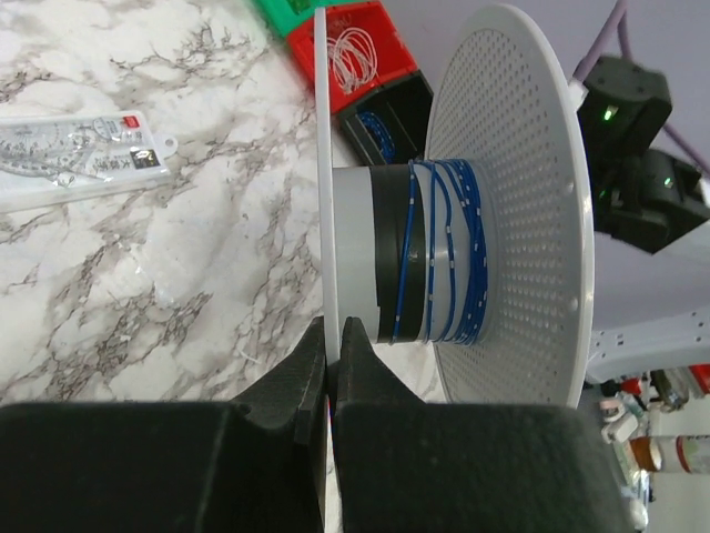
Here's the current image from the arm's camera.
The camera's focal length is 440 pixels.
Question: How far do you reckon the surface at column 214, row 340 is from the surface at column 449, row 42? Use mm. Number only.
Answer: 645

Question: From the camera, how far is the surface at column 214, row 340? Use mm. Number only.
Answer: 436

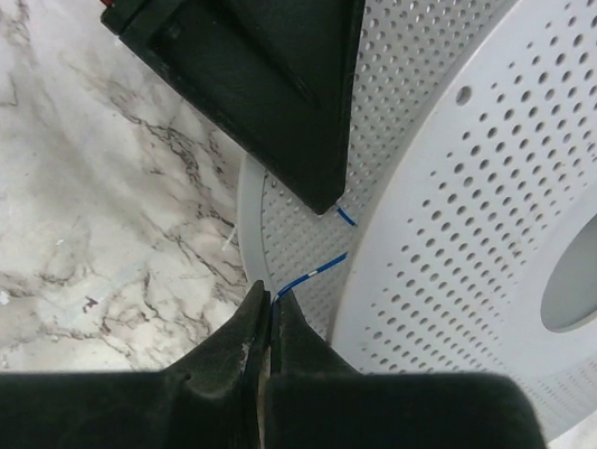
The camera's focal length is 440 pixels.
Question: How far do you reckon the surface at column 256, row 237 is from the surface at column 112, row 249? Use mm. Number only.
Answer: 134

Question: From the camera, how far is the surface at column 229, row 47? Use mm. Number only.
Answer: 111

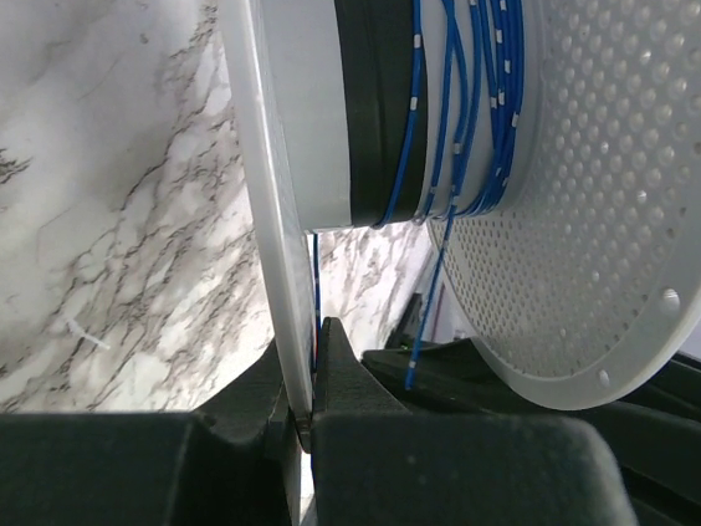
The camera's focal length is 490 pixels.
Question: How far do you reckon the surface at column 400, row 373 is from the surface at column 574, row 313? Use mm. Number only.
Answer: 70

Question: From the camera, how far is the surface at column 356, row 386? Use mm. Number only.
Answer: 90

